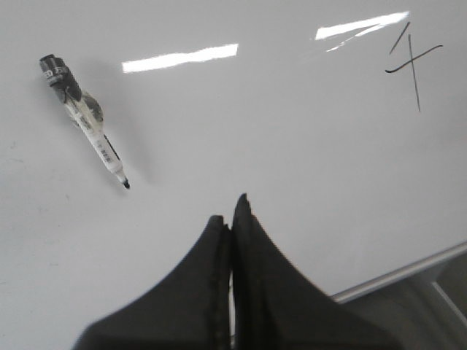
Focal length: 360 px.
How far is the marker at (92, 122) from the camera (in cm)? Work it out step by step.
Real span ≈ 12.0 cm
Edges: (48, 54), (123, 170)
Span in the image = √((123 − 48)² + (170 − 54)²) = 138 px
Depth = focal length × real span / span in the image = 360 × 12.0 / 138 = 31.3 cm
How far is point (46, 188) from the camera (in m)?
0.350
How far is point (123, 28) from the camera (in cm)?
34.1
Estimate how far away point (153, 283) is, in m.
0.404
